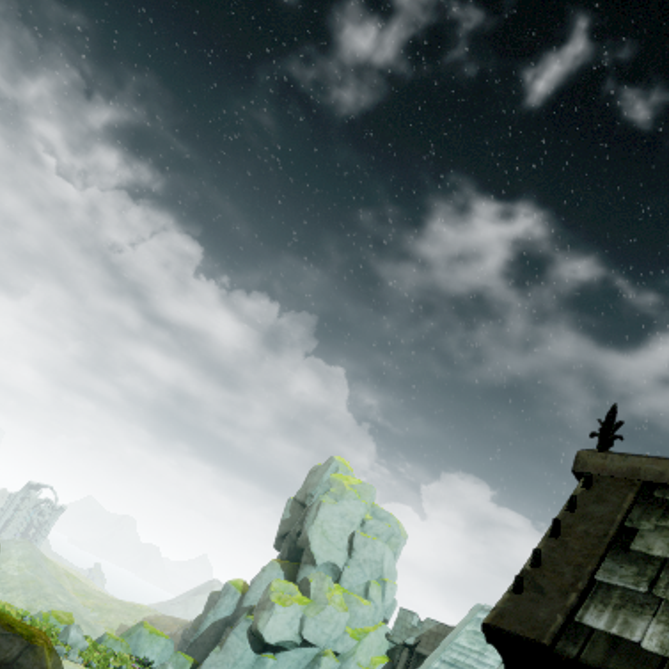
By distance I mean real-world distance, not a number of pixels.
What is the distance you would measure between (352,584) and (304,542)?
4671 millimetres

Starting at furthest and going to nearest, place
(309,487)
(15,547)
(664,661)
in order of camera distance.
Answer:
(15,547) > (309,487) > (664,661)

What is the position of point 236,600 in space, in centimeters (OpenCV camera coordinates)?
(-733, 2023, 3987)

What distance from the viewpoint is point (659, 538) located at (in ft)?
21.9

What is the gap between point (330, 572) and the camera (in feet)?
128

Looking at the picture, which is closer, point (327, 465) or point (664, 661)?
point (664, 661)

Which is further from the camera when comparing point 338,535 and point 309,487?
point 309,487

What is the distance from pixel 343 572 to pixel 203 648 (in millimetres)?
11813

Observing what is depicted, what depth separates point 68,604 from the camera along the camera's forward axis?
64.6 metres

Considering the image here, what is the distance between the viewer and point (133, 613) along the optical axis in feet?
227

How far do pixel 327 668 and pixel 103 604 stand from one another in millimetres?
49881

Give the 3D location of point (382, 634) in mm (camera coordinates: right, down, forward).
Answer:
(3262, 20801, 36315)

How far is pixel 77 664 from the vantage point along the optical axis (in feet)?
84.5

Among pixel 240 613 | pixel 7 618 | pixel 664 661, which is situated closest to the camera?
pixel 664 661

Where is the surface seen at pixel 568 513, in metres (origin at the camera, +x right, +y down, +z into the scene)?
(3.15, 2.48, 7.42)

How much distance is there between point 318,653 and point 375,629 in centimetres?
460

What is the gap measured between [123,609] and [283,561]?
41542 mm

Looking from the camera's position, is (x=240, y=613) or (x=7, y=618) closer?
(x=7, y=618)

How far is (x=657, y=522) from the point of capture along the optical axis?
22.7ft

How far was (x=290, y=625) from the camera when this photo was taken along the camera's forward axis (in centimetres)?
3349

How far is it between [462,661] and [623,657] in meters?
29.4

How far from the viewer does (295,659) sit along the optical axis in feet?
109

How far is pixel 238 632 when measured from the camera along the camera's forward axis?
110ft
